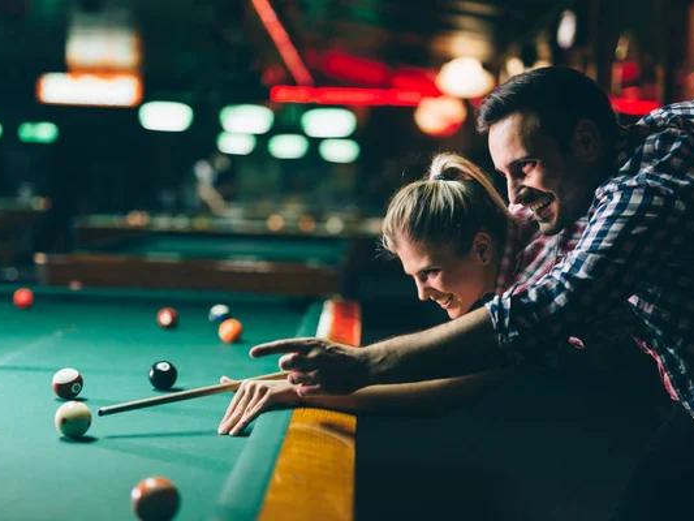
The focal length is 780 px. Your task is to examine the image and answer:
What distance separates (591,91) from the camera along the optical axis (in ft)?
5.29

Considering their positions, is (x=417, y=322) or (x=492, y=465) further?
(x=417, y=322)

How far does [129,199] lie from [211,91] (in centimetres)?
347

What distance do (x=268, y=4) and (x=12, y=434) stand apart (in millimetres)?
3645

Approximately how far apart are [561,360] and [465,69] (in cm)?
460

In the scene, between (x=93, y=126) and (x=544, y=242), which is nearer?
(x=544, y=242)

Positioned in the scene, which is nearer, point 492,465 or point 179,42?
point 492,465

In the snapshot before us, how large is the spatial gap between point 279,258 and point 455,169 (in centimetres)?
385

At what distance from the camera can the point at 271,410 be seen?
1.62 m

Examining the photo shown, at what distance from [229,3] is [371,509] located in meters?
3.23

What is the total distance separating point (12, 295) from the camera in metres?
3.59

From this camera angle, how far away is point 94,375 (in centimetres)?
210

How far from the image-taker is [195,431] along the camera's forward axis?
5.19 ft

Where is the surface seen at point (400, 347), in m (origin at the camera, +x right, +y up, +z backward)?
(0.10, -0.17, -1.50)

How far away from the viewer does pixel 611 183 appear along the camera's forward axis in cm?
144

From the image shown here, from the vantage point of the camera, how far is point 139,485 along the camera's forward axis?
1084mm

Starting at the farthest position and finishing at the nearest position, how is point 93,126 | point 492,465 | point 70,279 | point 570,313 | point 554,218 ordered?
point 93,126
point 70,279
point 492,465
point 554,218
point 570,313

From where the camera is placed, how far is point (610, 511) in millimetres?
2818

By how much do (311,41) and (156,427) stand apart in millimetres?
10010

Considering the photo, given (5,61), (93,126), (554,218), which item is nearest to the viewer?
(554,218)

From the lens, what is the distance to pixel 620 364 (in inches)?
146

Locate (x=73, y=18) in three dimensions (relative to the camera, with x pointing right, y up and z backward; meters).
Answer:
(-2.40, 2.12, -6.79)

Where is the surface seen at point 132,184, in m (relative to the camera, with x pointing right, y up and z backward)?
(-3.83, 1.36, -13.82)
